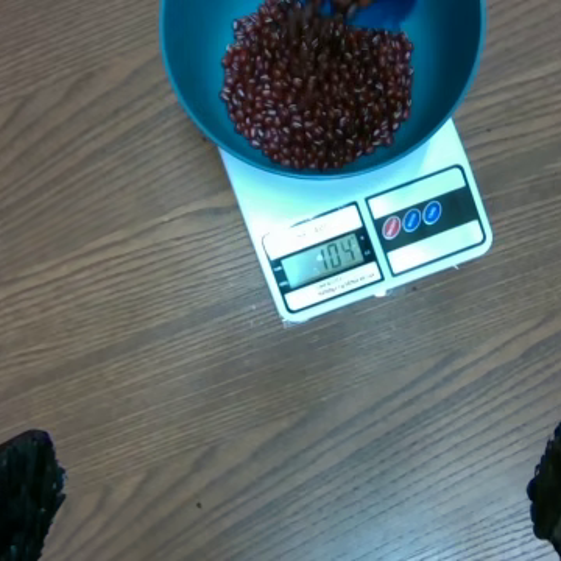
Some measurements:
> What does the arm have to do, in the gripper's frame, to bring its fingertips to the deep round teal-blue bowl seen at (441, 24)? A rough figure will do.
8 cm right, then 8 cm up, then 26 cm forward
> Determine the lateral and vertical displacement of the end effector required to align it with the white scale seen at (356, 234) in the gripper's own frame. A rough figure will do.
3 cm right, then 5 cm down
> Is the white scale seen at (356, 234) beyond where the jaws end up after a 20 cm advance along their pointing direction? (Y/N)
Y
